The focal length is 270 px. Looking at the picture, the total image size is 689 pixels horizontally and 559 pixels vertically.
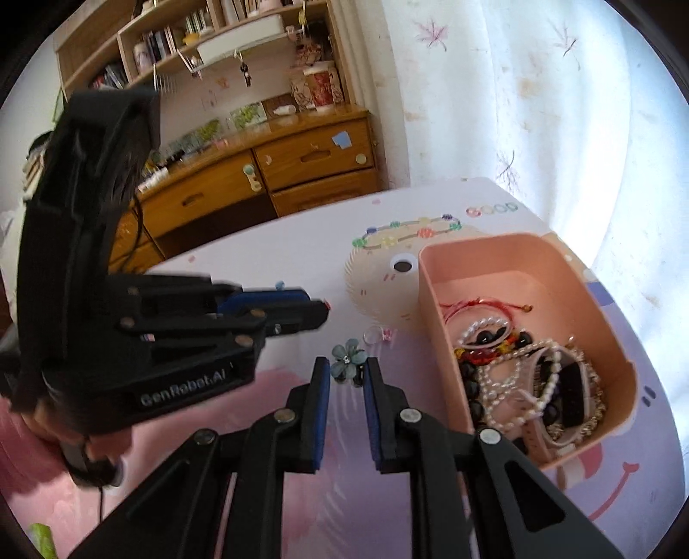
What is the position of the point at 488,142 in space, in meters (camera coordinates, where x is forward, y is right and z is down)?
(0.320, 0.225, -0.243)

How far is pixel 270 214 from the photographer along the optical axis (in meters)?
0.802

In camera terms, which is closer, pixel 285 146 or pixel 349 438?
pixel 349 438

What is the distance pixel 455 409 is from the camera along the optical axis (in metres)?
0.131

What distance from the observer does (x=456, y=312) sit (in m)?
0.202

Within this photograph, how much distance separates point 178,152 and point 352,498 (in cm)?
135.0

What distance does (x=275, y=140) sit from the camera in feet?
2.055

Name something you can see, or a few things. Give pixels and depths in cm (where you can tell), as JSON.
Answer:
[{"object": "blue petalled flower clip", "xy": [348, 360], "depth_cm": 12.8}, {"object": "pink plastic box", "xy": [435, 292]}]

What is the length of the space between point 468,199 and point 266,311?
0.316 metres

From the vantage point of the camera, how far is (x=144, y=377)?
0.060m

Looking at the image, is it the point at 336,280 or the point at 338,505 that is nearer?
the point at 338,505

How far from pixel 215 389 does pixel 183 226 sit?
91.7 centimetres

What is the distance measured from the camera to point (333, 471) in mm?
144

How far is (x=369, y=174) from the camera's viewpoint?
29.24 inches

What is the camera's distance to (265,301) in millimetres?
146

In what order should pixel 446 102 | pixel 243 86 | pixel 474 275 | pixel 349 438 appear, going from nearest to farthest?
pixel 349 438
pixel 474 275
pixel 446 102
pixel 243 86

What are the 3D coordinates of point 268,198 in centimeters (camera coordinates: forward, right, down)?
(75.8, -24.0, -30.7)

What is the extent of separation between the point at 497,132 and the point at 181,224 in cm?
91.7
